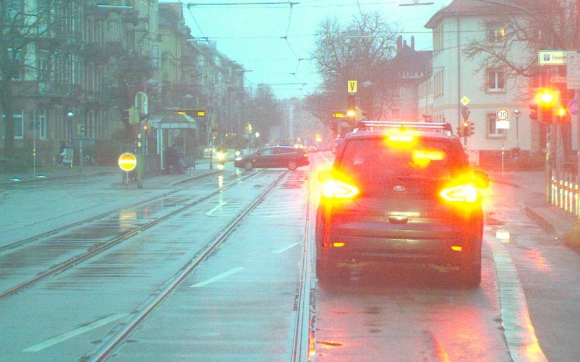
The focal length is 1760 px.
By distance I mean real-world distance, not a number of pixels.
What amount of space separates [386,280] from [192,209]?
4240 cm

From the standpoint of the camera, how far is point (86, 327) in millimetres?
14787

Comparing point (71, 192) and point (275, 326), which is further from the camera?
point (71, 192)

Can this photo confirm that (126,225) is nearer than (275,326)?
No

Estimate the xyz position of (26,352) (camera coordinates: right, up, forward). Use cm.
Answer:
(-193, -125, 1293)

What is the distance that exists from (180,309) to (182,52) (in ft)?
148

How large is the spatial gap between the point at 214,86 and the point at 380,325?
152ft

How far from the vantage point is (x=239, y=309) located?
54.3 ft

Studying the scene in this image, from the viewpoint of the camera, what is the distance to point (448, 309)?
1648cm

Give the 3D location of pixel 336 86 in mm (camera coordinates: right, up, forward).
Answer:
(1630, 3317, 61970)

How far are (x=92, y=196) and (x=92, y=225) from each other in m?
0.97

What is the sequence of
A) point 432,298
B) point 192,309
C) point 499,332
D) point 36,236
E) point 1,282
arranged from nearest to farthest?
point 499,332 → point 192,309 → point 432,298 → point 1,282 → point 36,236

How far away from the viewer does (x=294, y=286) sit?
1898 centimetres

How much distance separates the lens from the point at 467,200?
62.1 feet

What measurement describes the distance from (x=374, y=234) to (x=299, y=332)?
4350mm

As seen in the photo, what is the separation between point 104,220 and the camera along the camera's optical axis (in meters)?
61.0

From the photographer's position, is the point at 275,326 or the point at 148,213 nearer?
the point at 275,326

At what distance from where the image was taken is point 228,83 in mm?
61612

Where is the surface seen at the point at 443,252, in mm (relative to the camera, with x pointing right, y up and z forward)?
(1637, -754, 18702)

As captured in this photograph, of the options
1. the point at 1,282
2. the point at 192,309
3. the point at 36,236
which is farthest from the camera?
the point at 36,236

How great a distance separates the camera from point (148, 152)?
6123 centimetres

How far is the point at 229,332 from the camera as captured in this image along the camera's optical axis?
14559 mm

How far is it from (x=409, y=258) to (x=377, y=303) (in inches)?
68.6
